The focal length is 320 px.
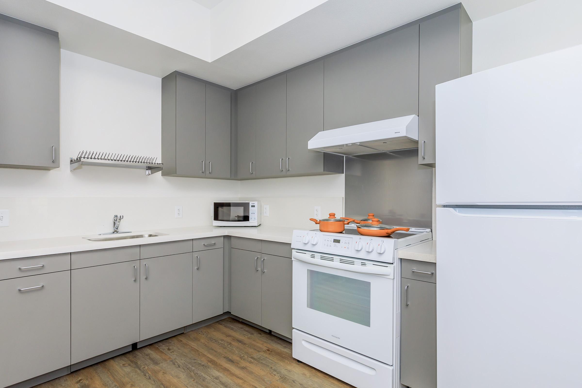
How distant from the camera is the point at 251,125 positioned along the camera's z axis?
329cm

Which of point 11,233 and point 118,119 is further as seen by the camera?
point 118,119

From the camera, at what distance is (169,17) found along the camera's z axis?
2514mm

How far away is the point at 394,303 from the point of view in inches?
71.5

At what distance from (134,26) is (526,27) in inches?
104

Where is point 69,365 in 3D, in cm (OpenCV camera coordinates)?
(-144, 111, 207)

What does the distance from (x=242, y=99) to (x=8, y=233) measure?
229 centimetres

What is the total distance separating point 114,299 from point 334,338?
1578 millimetres

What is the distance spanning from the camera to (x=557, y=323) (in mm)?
1276

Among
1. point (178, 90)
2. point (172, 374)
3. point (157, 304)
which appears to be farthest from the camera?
point (178, 90)

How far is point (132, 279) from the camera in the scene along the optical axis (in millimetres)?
2381

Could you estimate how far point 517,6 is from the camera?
6.62 feet

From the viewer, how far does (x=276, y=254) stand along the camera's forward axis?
8.52 ft

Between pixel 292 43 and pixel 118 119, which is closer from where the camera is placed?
pixel 292 43

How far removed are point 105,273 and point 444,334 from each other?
2173mm

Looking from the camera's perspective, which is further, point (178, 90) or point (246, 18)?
point (178, 90)

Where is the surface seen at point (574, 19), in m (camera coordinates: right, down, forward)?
(1.64, -1.01, 1.85)

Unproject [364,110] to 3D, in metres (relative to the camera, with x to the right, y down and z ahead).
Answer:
(0.55, -0.62, 2.38)

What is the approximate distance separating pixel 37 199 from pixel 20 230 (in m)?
0.24

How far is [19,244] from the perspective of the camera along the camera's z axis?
6.93ft

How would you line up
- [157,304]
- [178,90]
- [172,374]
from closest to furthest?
1. [172,374]
2. [157,304]
3. [178,90]

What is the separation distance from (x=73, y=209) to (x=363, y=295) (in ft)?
7.72

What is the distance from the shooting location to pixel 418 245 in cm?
203
